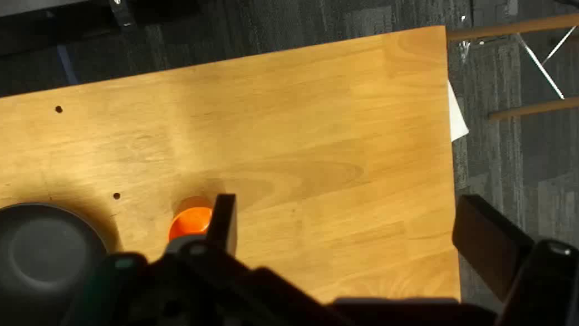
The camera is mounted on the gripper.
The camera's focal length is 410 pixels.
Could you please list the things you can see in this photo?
A wooden table, a black bowl, an orange cup, dark gripper parts and some wooden legs over a grey floor.

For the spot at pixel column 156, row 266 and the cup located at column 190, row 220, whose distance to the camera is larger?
cup located at column 190, row 220

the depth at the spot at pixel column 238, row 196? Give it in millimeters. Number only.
593

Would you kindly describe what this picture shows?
A camera looks down past a dark gripper at a light wooden tabletop holding a black bowl and a small orange cup, with a grey floor beyond.

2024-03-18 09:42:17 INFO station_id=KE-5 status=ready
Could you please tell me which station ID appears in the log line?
KE-5

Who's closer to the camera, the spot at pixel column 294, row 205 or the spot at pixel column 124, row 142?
spot at pixel column 124, row 142

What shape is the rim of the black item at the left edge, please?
Round

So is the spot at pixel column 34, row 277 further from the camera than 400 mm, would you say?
yes

